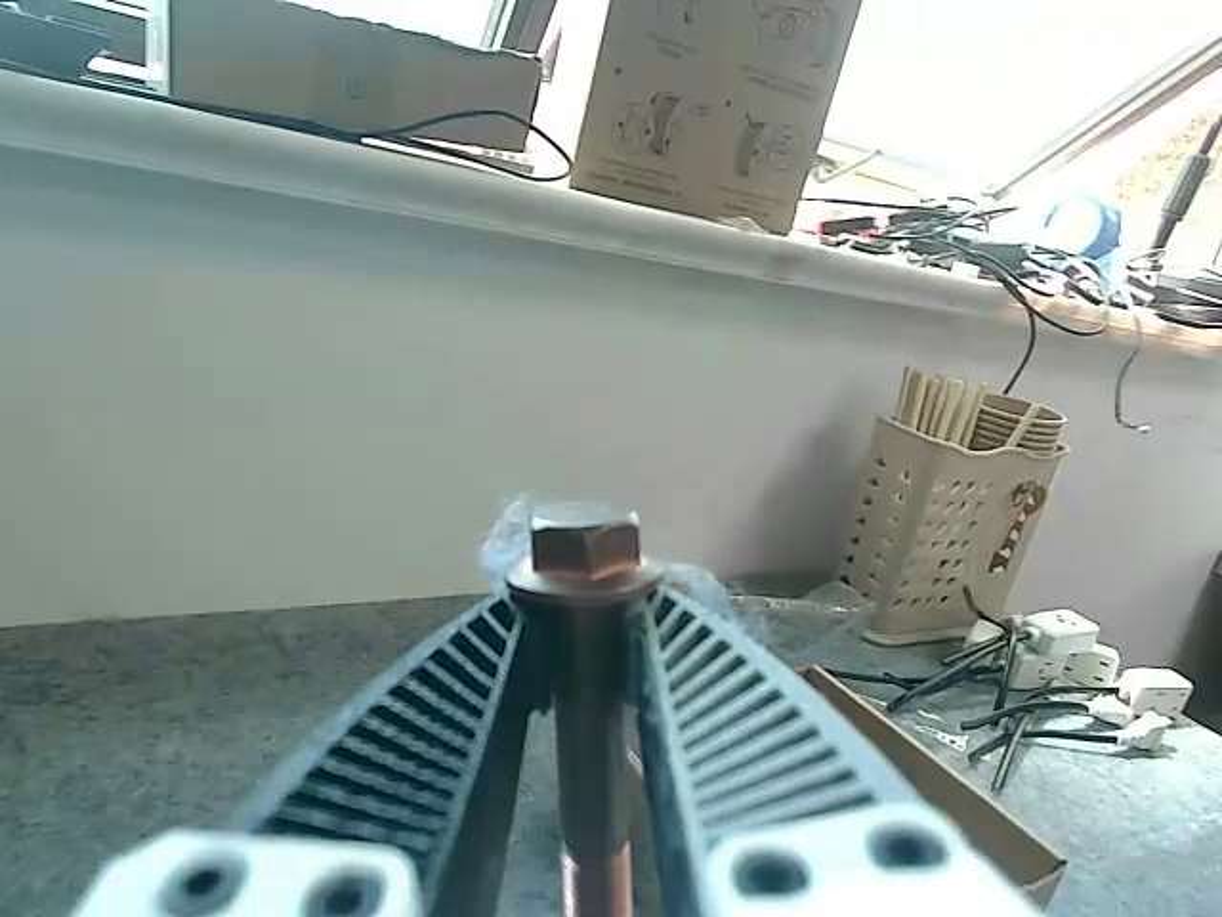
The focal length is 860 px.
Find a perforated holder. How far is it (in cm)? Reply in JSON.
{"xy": [949, 507], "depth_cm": 62.8}
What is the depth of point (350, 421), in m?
0.50
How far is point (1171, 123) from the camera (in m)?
1.27
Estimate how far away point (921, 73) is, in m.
1.26
